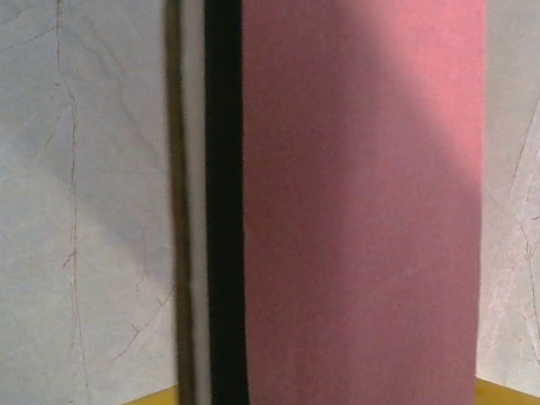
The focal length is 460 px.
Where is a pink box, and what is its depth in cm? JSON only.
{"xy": [359, 216], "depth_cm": 5.3}
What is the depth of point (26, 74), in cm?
17.4
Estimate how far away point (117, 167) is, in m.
0.178
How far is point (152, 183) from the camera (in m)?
0.178
